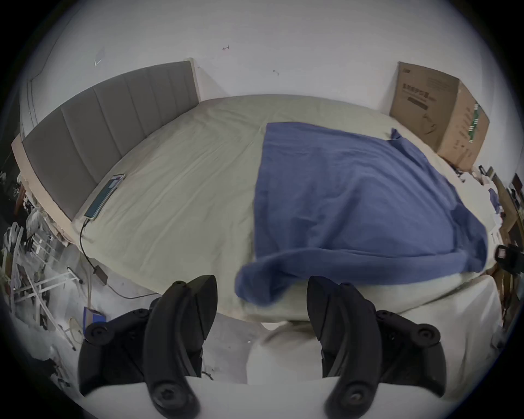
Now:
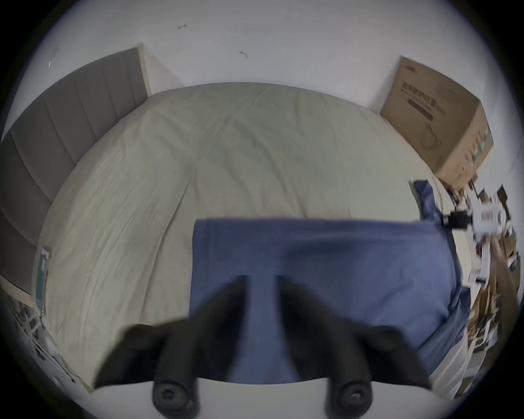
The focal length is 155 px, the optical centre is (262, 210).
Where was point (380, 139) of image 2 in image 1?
[381, 126]
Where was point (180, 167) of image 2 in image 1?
[252, 127]
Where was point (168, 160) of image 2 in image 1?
[243, 125]
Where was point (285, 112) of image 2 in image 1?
[310, 110]
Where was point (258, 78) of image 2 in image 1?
[287, 91]
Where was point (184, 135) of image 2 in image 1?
[248, 117]
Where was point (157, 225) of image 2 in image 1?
[244, 144]
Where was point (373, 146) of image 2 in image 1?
[374, 128]
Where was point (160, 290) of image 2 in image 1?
[249, 162]
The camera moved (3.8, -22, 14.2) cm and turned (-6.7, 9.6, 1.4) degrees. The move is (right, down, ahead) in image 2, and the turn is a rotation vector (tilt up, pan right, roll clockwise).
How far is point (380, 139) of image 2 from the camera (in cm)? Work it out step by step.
In image 1: (381, 126)
Lens distortion: too large to triangulate
Estimated depth ≈ 41.9 cm
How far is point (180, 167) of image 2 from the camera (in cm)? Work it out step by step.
In image 1: (252, 127)
Lens distortion: too large to triangulate
Estimated depth ≈ 24.2 cm
